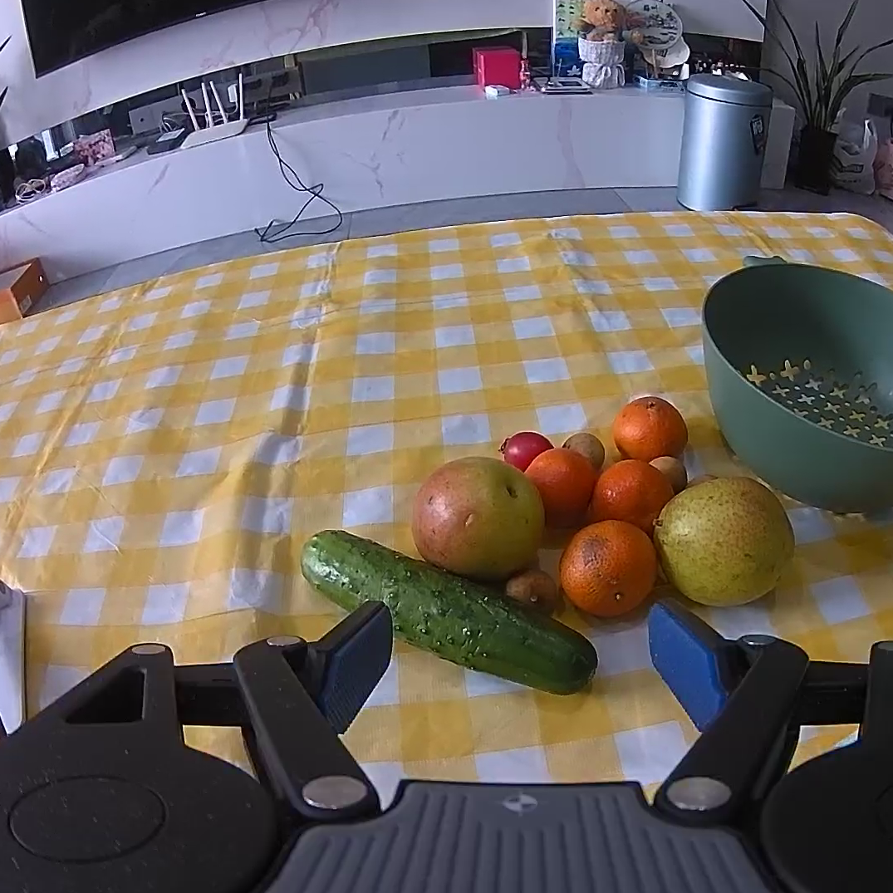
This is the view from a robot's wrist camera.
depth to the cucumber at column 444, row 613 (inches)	10.5
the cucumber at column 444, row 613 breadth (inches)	1.4
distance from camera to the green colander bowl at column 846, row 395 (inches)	16.5
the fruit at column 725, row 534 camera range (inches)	10.5
